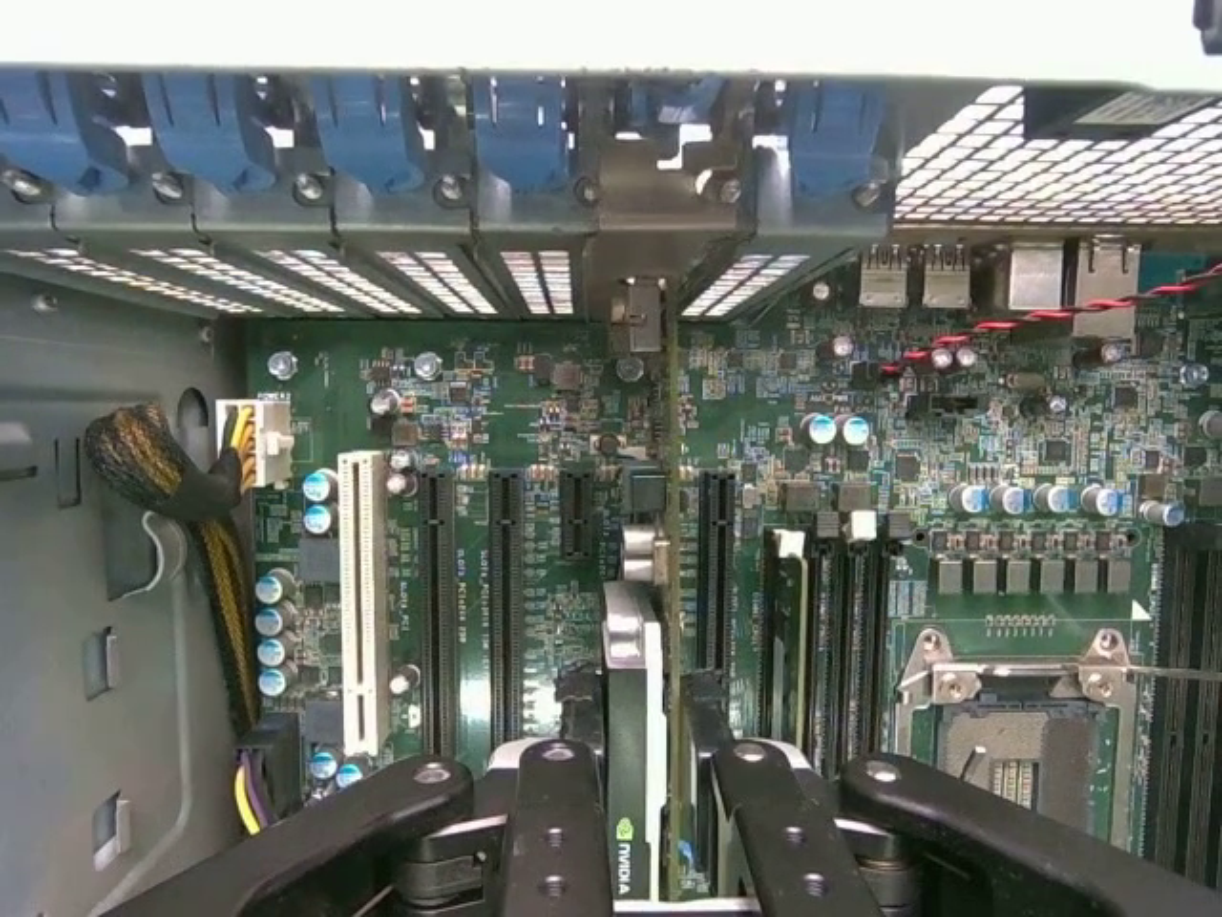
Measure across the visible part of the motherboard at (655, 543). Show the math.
True span ≈ 27.4 cm
Opposite edges: (255, 517), (1161, 576)
Span in the image = √((1161 − 255)² + (576 − 517)²) = 908 px
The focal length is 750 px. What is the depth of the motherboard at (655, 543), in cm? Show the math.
Depth = focal length × true span ÷ span in the image = 750 × 27.4 ÷ 908 = 22.6 cm
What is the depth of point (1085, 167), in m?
0.14
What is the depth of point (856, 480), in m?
0.22
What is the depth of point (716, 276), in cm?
14.2
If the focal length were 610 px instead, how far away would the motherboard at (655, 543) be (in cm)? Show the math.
Depth = focal length × true span ÷ span in the image = 610 × 27.4 ÷ 908 = 18.4 cm
